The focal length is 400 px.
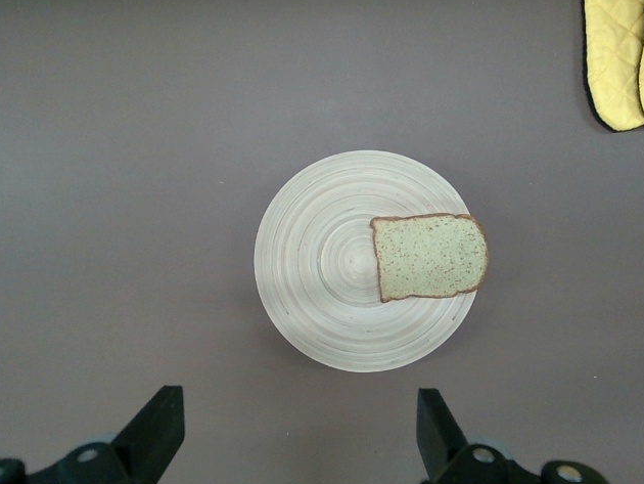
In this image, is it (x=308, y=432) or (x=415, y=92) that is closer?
(x=415, y=92)

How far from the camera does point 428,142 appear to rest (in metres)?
0.535

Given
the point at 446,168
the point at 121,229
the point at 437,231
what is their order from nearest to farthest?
the point at 437,231 < the point at 446,168 < the point at 121,229

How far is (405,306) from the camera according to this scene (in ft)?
1.780

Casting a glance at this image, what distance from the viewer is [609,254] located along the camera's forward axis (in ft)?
1.738

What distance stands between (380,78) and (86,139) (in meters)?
0.419

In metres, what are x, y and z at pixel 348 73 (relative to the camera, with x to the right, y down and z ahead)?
(0.035, -0.225, 0.529)

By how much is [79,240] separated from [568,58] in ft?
2.359

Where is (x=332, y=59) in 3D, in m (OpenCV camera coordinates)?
(0.014, -0.242, 0.528)

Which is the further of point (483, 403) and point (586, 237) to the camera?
point (483, 403)

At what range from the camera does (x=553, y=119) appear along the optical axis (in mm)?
518

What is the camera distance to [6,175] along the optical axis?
22.60 inches

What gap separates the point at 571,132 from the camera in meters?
0.518

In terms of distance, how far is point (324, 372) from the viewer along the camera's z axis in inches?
23.02

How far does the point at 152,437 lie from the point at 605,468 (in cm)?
70.1

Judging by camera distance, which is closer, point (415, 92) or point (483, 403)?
point (415, 92)

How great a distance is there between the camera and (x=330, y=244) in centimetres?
54.8

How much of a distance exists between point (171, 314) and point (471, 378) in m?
0.450

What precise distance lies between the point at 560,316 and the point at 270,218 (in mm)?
426

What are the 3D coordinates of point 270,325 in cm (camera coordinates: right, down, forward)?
(-7.6, 12.3, 58.2)

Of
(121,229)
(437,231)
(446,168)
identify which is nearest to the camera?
(437,231)

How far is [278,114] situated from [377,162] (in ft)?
0.500

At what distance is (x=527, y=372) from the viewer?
56.0 cm
